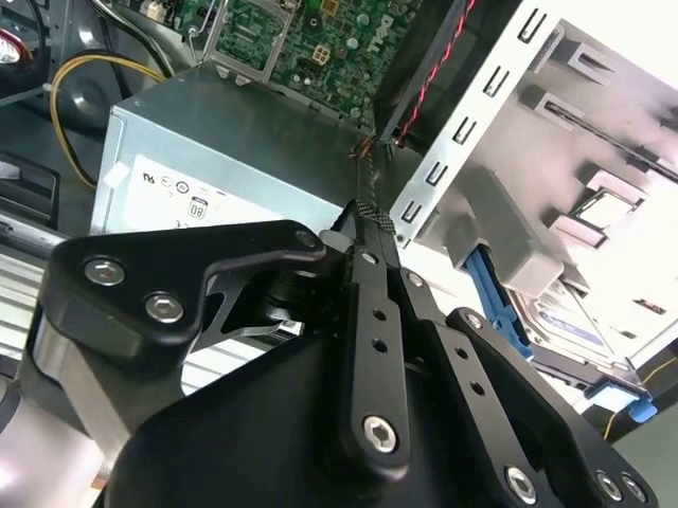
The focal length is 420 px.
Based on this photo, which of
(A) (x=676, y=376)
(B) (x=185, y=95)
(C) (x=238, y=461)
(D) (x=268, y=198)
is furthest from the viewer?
(A) (x=676, y=376)

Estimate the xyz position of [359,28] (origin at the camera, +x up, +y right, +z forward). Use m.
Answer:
(0.158, 0.016, 0.295)

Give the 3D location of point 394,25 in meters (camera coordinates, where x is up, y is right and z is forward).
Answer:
(0.159, 0.041, 0.294)

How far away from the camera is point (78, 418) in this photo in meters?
0.079

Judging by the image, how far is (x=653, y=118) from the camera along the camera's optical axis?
330mm

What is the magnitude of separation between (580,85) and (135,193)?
0.325 meters

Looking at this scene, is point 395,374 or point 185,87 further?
point 185,87

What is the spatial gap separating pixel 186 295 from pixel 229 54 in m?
0.272

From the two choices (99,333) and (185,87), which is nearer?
(99,333)

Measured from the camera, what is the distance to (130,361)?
0.067 metres

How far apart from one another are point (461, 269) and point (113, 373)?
33.6cm

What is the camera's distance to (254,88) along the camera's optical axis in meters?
0.306

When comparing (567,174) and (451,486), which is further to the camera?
(567,174)

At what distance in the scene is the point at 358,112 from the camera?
0.327 metres

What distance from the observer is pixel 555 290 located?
351mm

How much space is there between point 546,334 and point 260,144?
22.1 cm

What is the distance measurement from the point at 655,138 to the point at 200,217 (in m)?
0.359

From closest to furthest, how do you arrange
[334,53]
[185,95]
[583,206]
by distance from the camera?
[185,95]
[334,53]
[583,206]

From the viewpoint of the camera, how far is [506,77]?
0.165m

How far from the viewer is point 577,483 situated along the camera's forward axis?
0.078 metres

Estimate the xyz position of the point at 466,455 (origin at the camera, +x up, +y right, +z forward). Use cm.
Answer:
(-3.4, 2.2, 7.0)

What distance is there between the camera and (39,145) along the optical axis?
0.978 feet

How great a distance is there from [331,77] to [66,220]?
20.2cm
